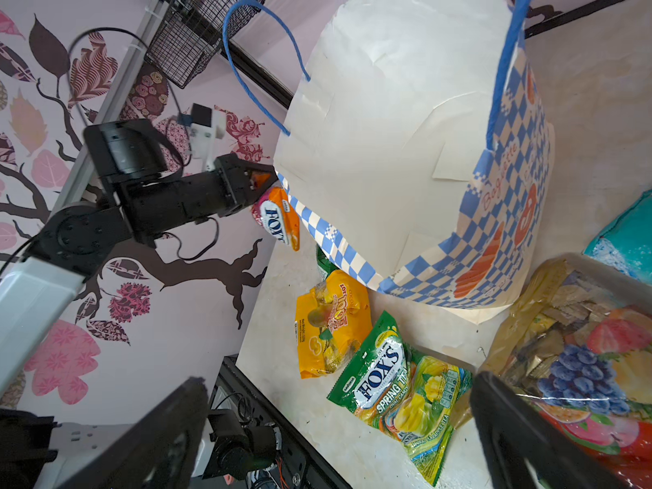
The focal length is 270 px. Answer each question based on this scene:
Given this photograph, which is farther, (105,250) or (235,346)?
(235,346)

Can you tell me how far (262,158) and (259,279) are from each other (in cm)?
33.8

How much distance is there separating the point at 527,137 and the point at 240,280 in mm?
751

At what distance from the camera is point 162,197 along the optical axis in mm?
352

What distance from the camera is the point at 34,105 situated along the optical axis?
20.28 inches

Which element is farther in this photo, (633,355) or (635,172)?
(635,172)

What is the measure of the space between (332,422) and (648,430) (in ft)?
1.309

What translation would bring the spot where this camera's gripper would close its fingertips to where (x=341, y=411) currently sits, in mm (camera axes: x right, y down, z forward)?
(22, 217, 380)

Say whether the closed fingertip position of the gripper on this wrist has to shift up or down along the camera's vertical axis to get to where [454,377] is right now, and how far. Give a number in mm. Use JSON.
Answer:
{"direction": "down", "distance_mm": 112}

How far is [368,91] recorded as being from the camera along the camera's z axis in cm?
38.5

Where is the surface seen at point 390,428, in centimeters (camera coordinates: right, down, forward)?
(8.6, 22.6, 36.6)

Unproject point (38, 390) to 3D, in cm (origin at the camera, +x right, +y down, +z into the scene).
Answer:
(-55.6, 26.5, 57.1)

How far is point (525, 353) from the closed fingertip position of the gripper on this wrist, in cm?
25.2

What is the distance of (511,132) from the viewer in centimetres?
15.7

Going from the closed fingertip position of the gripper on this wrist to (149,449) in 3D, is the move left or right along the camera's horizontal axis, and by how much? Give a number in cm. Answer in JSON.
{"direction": "left", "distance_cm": 5.0}

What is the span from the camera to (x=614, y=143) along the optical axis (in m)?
0.306

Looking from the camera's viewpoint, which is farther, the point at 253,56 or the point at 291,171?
the point at 253,56

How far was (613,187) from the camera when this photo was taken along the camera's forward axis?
11.65 inches

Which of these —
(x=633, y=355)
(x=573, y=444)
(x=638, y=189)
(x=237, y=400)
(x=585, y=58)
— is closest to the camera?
(x=573, y=444)

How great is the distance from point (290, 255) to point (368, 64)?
469 millimetres

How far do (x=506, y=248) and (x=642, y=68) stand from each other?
324 millimetres

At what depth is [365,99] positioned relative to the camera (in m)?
0.390

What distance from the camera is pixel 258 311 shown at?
75.1 centimetres

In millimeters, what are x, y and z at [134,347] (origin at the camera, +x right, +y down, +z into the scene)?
(-437, 218, 659)

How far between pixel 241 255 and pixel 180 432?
743mm

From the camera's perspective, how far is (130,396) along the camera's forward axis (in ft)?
2.186

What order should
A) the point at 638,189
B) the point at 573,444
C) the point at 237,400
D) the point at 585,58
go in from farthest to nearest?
1. the point at 237,400
2. the point at 585,58
3. the point at 638,189
4. the point at 573,444
